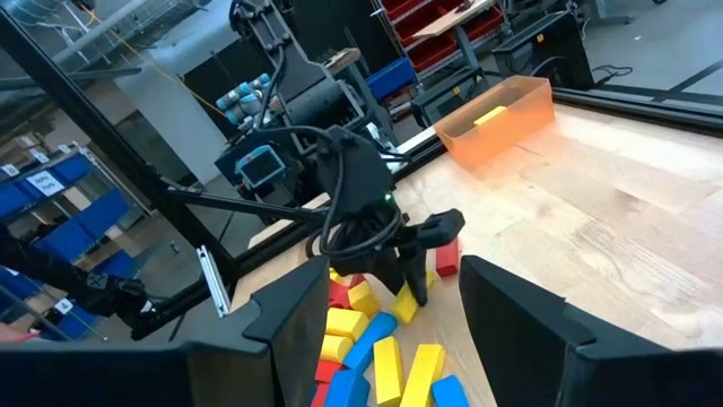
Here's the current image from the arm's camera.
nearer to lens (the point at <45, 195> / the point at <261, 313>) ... The point at <261, 313>.
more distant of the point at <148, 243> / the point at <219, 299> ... The point at <148, 243>.
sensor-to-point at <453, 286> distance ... 43.5 cm.
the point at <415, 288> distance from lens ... 42.5 cm.
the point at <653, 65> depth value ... 223.8 cm.
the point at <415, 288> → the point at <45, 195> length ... 415.2 cm.
